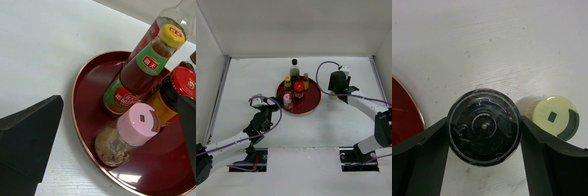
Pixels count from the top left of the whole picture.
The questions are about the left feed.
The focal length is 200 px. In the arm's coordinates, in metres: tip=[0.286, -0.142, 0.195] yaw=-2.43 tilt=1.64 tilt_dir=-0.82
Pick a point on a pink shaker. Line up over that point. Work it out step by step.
Pink shaker: pixel (136, 125)
Where the gripper would land: (57, 171)
Error right in the image ≈ 0.061 m
Error up in the image ≈ 0.032 m
Image right, in the arm's axes = (cos(yaw), sin(yaw)) = (cos(-2.43), sin(-2.43)) = (-0.757, -0.653)
Image up, in the arm's axes = (-sin(yaw), cos(yaw)) = (0.653, -0.757)
Move = error right * image right + error up * image up = 0.061 * (-0.757, -0.653) + 0.032 * (0.653, -0.757) = (-0.025, -0.064) m
Target = tip + move = (0.286, -0.142) + (-0.025, -0.064) = (0.261, -0.206) m
Length of the move = sqrt((-0.025)^2 + (-0.064)^2) = 0.069 m
Lined up before the move (within 0.02 m)? 0.069 >= 0.02, so no
